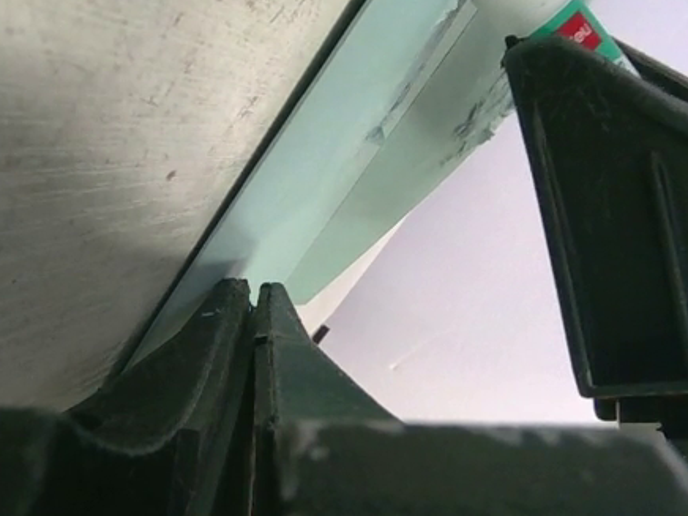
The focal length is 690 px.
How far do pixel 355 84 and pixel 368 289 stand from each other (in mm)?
708

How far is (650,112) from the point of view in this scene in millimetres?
145

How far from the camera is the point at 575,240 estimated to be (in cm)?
16.0

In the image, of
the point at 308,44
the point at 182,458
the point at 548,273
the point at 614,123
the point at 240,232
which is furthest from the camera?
the point at 548,273

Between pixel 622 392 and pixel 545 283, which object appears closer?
pixel 622 392

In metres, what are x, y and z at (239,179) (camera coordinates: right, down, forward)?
(-0.017, -0.013, 0.110)

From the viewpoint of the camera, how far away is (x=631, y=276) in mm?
157

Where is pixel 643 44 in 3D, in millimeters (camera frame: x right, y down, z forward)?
(316, -227, 745)

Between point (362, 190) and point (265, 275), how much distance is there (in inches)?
1.86

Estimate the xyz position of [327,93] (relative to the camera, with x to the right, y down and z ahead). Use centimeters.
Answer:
(-0.3, -2.8, 11.6)

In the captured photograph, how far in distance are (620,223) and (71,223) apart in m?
0.124

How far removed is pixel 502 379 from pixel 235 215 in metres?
0.741

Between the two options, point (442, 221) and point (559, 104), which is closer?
point (559, 104)

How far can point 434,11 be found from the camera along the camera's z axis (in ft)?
0.458

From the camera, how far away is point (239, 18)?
6.9cm

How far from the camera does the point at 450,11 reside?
0.499 feet

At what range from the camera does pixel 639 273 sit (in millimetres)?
156

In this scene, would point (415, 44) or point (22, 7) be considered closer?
point (22, 7)

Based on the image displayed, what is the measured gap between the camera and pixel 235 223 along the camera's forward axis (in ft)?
0.403

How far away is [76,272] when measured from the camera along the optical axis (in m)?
0.077

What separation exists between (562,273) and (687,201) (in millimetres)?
30

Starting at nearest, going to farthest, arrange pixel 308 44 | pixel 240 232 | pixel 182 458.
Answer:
1. pixel 182 458
2. pixel 308 44
3. pixel 240 232

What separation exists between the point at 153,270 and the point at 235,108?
0.031 metres
